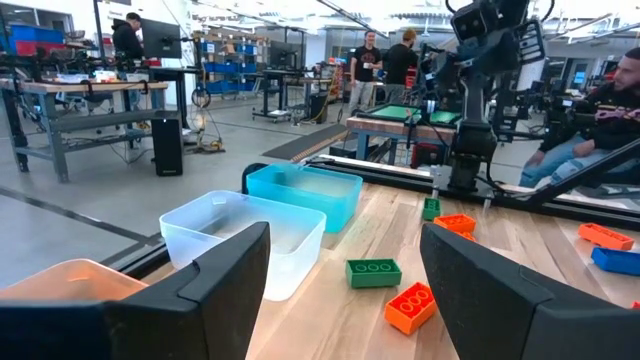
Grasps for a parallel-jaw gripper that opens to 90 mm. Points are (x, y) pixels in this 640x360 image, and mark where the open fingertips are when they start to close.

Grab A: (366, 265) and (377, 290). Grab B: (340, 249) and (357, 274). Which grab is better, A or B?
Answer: A

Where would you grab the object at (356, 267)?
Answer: [[343, 285], [405, 283]]

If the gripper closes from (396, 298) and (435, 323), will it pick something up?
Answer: Yes

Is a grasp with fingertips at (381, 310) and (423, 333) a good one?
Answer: Yes

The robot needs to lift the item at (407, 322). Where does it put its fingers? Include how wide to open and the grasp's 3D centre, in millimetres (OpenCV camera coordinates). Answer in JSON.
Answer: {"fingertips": [[394, 334], [429, 294]], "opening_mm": 85, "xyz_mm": [99, 142, 353]}

